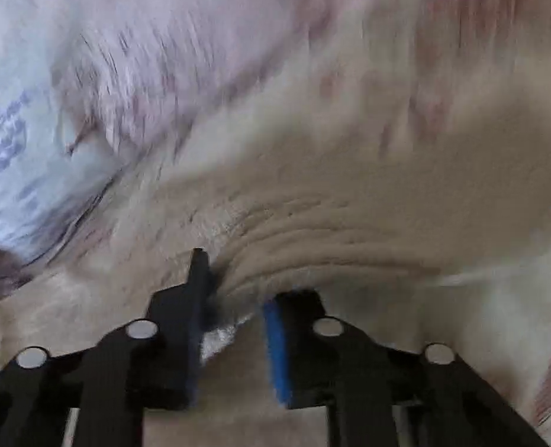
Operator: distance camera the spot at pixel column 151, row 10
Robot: It's roughly 178 millimetres from the lens.
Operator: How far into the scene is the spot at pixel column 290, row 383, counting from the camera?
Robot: Its depth is about 75 millimetres.
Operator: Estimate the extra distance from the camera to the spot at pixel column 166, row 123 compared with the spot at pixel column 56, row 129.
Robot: by 40 millimetres
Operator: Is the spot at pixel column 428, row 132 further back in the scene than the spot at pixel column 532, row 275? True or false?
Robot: true
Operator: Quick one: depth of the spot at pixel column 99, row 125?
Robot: 220 millimetres or so.
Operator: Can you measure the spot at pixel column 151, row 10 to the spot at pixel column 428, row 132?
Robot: About 168 millimetres.
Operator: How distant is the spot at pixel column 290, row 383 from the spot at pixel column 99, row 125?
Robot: I'd say 215 millimetres.
